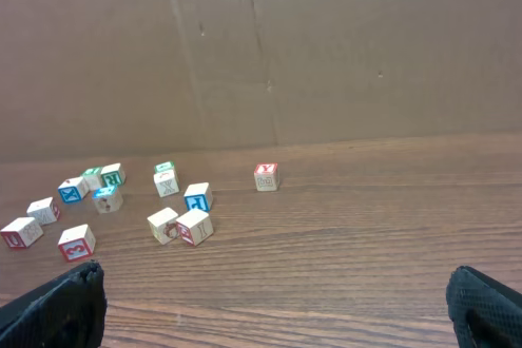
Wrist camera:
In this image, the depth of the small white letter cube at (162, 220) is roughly 43 cm.
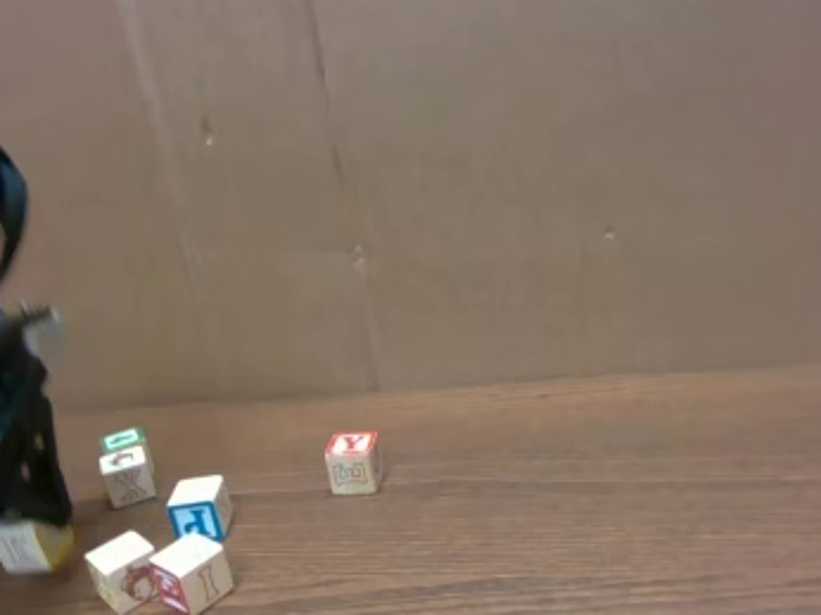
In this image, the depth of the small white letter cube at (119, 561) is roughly 42 cm.
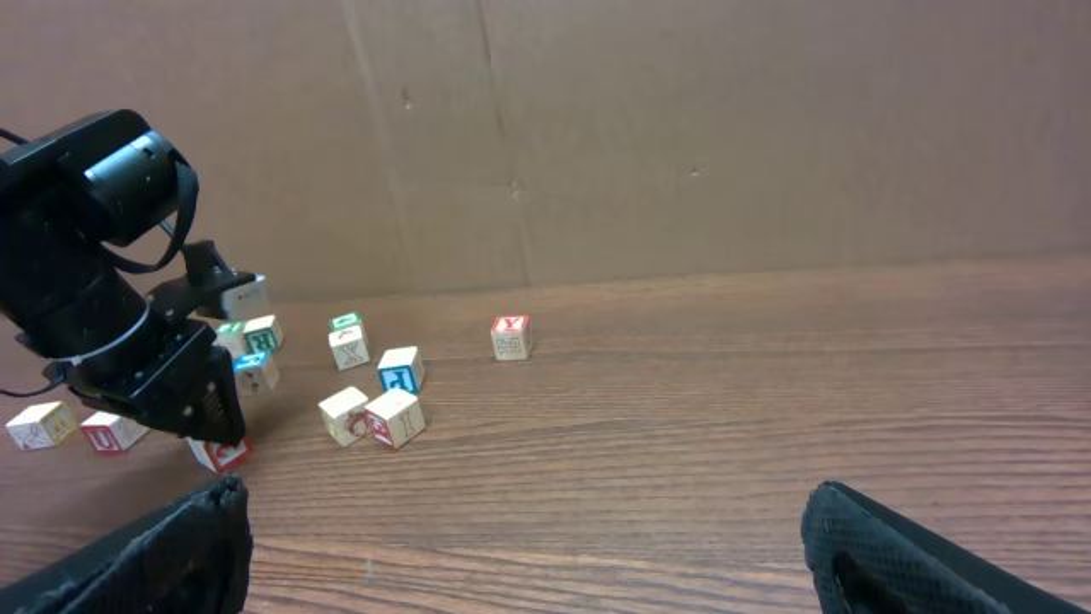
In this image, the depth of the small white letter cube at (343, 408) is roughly 42 cm.
